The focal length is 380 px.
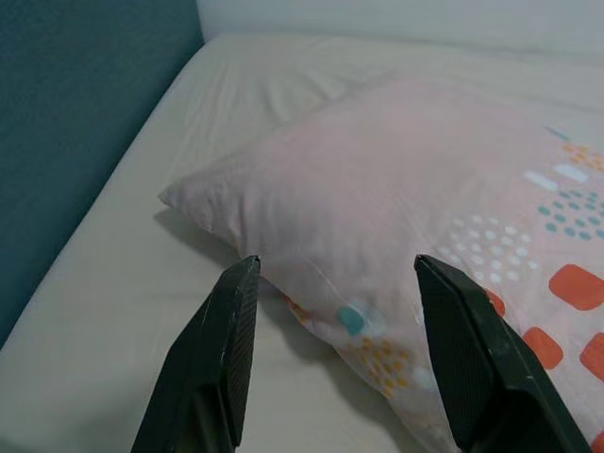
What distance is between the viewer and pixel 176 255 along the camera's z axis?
459mm

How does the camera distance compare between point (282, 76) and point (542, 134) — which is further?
point (282, 76)

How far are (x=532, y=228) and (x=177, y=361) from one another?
0.894ft

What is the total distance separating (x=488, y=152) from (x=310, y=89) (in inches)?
17.78

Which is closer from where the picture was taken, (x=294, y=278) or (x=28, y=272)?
(x=294, y=278)

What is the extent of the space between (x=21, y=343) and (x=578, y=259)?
51.0cm

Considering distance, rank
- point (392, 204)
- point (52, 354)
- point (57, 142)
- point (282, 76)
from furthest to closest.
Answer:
1. point (282, 76)
2. point (57, 142)
3. point (52, 354)
4. point (392, 204)

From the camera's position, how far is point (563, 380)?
22.0cm

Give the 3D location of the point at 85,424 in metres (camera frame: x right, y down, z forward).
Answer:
(-0.200, 0.185, 0.348)

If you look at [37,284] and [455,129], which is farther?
[37,284]

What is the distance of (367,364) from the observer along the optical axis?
0.29 m

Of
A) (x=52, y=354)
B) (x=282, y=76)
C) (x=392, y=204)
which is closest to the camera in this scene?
(x=392, y=204)

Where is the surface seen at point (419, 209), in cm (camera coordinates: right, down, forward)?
(8.9, -1.0, 29.3)

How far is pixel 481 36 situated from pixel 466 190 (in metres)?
0.73

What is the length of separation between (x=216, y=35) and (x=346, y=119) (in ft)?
2.01

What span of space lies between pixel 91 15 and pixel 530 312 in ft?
1.99

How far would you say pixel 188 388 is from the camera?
6.6 centimetres

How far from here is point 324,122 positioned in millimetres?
383

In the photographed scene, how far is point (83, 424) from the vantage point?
348 mm

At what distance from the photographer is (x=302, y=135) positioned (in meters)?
0.38

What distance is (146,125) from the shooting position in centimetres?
62.7

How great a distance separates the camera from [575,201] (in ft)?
0.93

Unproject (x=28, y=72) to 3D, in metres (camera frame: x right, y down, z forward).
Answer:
(-0.309, -0.169, 0.427)
